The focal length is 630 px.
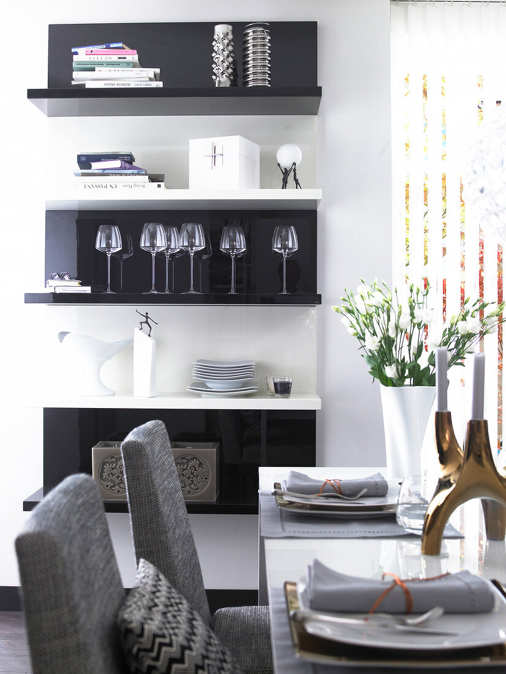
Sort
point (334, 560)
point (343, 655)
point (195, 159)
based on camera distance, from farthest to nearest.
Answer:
1. point (195, 159)
2. point (334, 560)
3. point (343, 655)

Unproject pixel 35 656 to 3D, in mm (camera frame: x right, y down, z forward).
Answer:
(-242, 357, 706)

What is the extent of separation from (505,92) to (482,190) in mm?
1710

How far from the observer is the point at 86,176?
264 cm

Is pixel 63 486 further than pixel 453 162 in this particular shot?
No

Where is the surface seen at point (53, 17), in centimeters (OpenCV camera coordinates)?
(-89, -143, 283)

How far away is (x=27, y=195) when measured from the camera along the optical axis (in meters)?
2.86

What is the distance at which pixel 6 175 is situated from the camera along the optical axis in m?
2.86

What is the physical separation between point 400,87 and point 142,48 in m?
1.18

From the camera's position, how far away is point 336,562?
42.6 inches

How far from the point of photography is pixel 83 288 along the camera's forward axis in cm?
256

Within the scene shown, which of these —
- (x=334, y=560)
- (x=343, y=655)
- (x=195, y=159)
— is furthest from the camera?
(x=195, y=159)

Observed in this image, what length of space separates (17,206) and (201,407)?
50.3 inches

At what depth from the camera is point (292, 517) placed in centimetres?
134

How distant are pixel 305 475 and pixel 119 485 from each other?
1.16m

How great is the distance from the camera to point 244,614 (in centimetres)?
158

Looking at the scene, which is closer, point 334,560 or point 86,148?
point 334,560

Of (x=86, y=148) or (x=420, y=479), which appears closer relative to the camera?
(x=420, y=479)

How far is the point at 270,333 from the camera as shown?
2.80 metres

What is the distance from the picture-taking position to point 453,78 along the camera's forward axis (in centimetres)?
287

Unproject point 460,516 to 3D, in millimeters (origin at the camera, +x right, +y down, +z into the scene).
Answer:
(464, 401, 1411)

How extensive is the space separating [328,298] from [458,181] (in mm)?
826

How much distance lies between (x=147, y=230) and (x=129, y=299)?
0.94 ft
